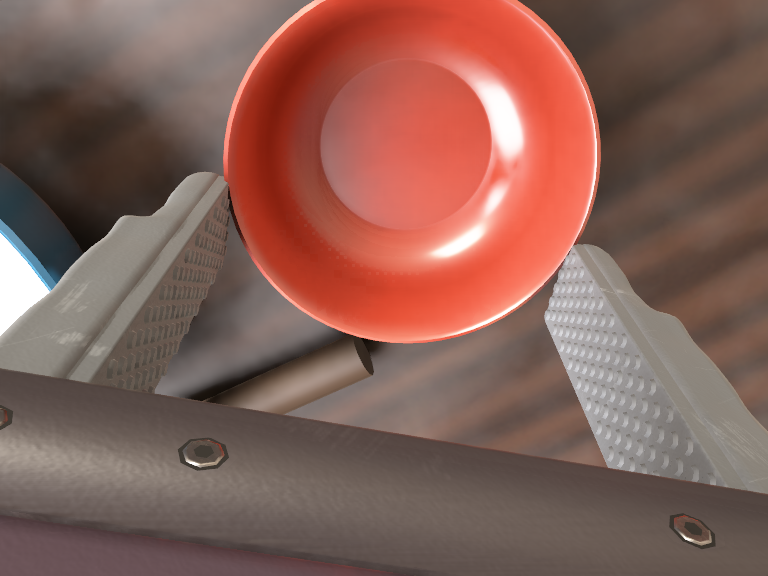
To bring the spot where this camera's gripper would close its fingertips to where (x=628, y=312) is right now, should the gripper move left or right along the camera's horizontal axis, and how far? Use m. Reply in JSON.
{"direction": "right", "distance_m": 0.049}

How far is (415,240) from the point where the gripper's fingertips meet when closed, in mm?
30

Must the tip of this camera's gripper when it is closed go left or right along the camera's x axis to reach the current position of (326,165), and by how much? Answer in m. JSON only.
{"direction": "left", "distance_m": 0.020}

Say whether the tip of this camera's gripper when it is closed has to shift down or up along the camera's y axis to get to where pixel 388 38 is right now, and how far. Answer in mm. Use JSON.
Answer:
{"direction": "up", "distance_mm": 58}

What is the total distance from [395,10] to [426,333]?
86mm

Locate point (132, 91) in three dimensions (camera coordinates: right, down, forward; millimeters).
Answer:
(-75, -58, 207)

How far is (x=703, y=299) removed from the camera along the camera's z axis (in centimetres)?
23.9

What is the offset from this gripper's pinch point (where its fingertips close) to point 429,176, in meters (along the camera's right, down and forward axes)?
(0.011, -0.024, 0.022)

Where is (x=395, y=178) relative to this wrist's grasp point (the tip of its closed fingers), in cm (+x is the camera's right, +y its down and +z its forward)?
(0.0, -2.3, 2.2)

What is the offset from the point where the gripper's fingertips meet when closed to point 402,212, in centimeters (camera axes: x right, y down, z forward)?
(0.3, -1.3, 2.6)

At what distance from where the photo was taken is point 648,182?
22.0cm

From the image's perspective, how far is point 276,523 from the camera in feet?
0.202

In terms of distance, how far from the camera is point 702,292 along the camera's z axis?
0.237 metres

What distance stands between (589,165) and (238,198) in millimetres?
89

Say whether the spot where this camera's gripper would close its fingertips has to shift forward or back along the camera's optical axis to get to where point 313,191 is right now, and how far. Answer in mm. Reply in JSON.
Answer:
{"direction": "forward", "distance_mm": 20}

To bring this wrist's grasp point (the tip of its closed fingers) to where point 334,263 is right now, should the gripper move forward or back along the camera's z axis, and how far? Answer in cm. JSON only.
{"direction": "forward", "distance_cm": 2.1}

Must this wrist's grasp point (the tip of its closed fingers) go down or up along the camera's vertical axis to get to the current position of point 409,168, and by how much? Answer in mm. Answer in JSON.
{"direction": "up", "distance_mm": 26}

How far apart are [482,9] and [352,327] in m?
0.087

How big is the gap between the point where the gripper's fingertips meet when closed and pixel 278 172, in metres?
0.042

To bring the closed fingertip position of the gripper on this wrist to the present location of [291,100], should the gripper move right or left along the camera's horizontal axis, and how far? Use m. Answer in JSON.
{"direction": "left", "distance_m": 0.029}
